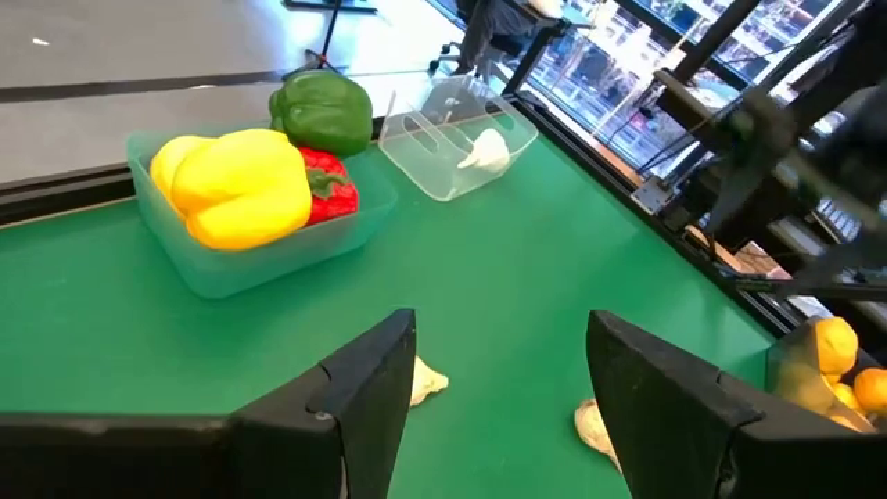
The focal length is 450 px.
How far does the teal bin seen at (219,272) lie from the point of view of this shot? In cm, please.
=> 31.7 cm.
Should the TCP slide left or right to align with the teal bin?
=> Left.
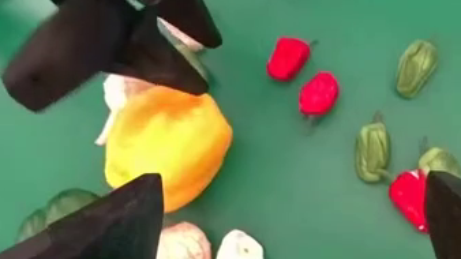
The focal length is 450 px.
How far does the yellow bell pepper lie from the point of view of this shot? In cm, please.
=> 29.4 cm.
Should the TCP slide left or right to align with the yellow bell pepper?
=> Left.
